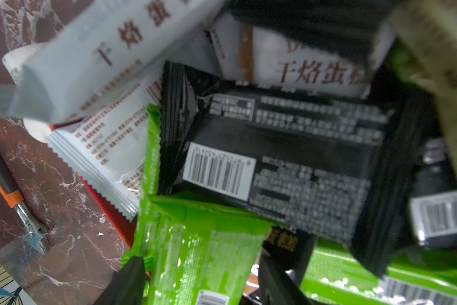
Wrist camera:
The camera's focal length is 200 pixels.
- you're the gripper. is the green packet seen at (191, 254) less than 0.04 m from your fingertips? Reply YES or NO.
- YES
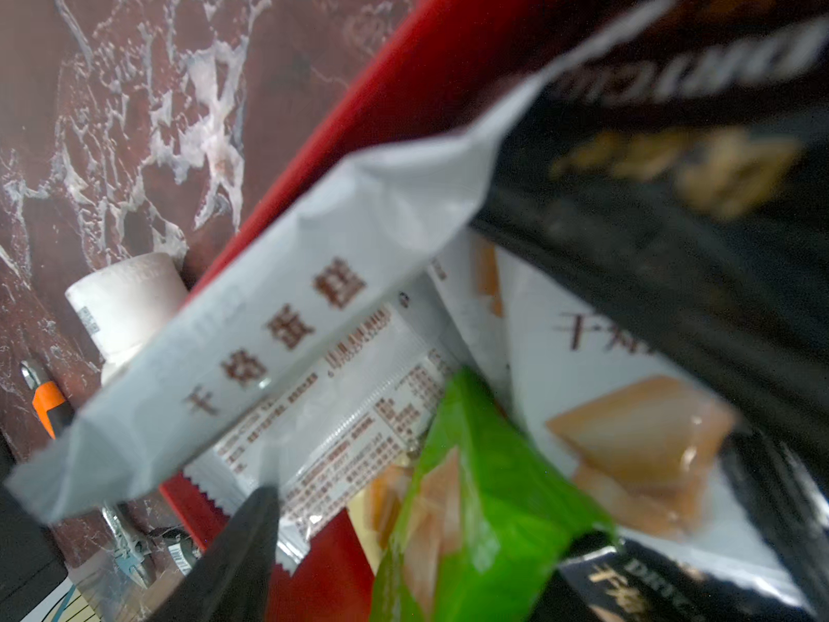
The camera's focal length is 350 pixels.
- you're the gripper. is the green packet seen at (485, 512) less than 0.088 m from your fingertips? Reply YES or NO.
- YES
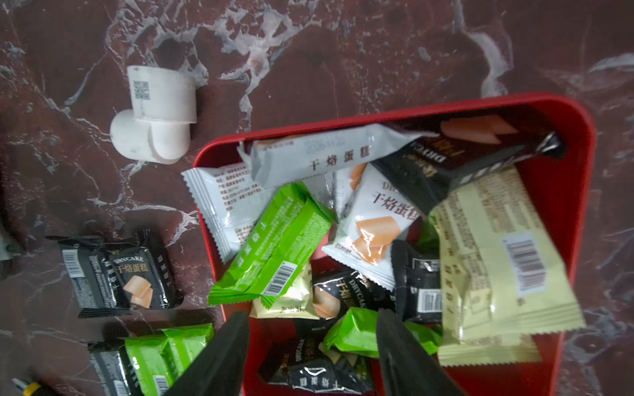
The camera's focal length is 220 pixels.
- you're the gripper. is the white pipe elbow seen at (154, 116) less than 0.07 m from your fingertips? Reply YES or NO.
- NO
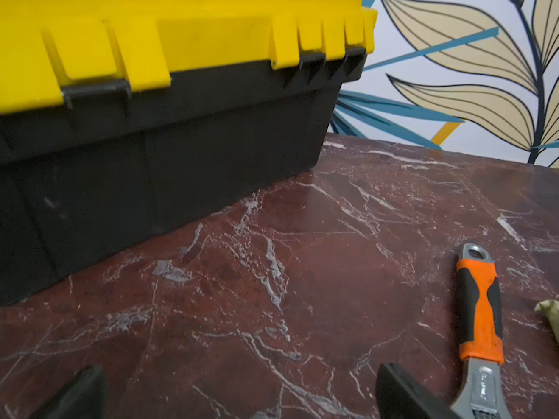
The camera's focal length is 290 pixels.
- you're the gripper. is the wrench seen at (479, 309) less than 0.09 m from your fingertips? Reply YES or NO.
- NO
